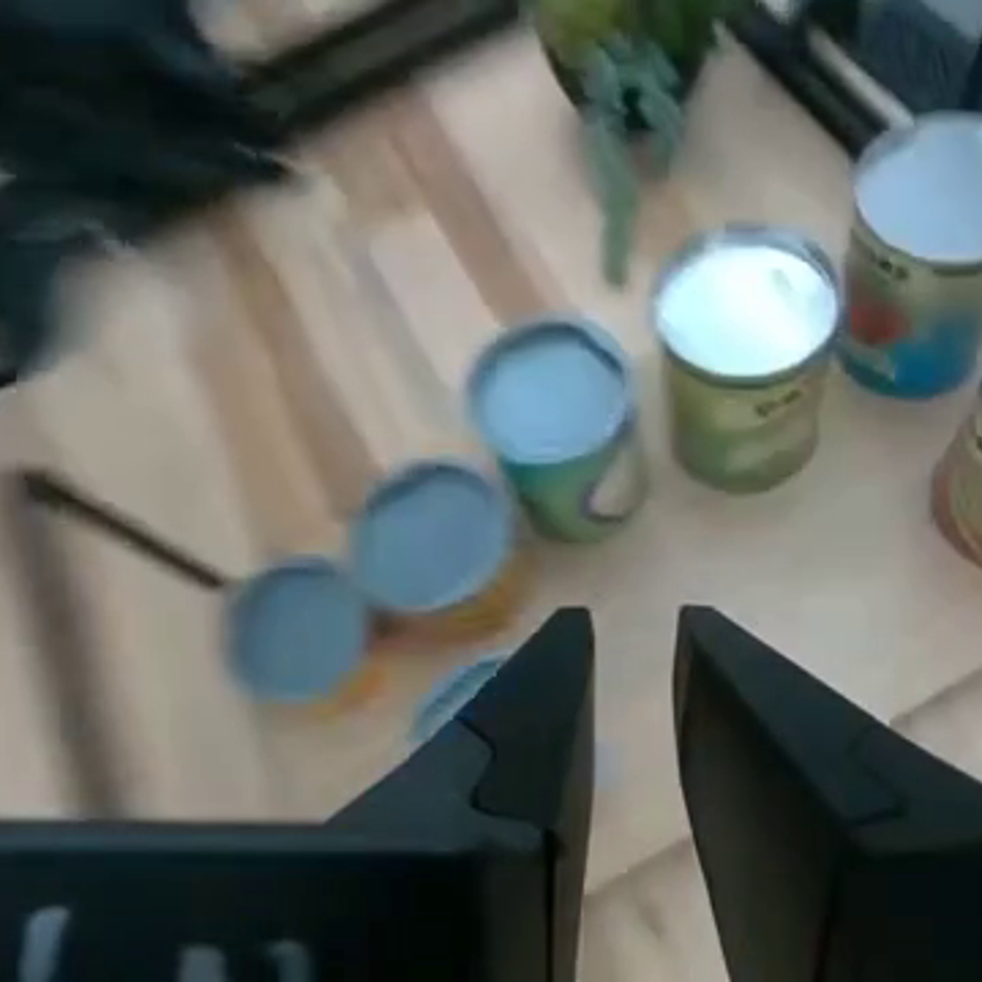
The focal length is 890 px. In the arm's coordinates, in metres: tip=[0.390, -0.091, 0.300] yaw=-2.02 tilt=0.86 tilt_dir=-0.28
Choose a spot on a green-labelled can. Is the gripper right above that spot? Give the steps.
Green-labelled can: pixel (549, 383)
Spot straight below the gripper: (720, 868)
Offset right in the picture ≈ -0.047 m
Offset up in the picture ≈ 0.166 m
Picture right, in the arm's axes = (cos(yaw), sin(yaw)) = (cos(-2.02), sin(-2.02)) = (-0.434, -0.901)
Picture up, in the arm's axes = (-sin(yaw), cos(yaw)) = (0.901, -0.434)
Move = offset right · picture right + offset up · picture up = -0.047 · (-0.434, -0.901) + 0.166 · (0.901, -0.434) = (0.170, -0.030) m
Goal = tip + move = (0.390, -0.091) + (0.170, -0.030) = (0.560, -0.121) m
Length of the move = √(0.170² + (-0.030)²) = 0.173 m
Lined up (within 0.02 m)? 0.173 ≥ 0.02, so no
